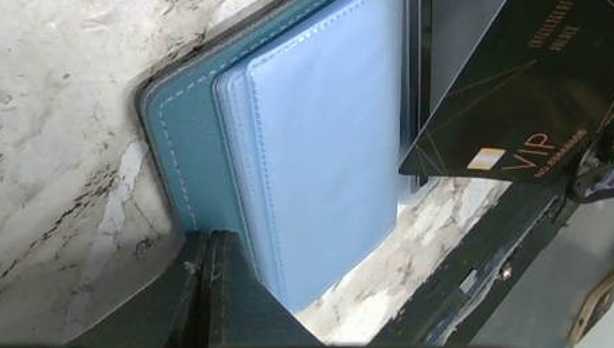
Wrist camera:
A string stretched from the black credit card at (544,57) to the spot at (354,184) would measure 6 centimetres.
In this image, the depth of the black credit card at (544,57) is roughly 16 centimetres.
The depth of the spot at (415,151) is 19 centimetres.
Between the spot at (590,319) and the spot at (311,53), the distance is 78 centimetres.
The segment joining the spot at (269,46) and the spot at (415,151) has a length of 8 centimetres.
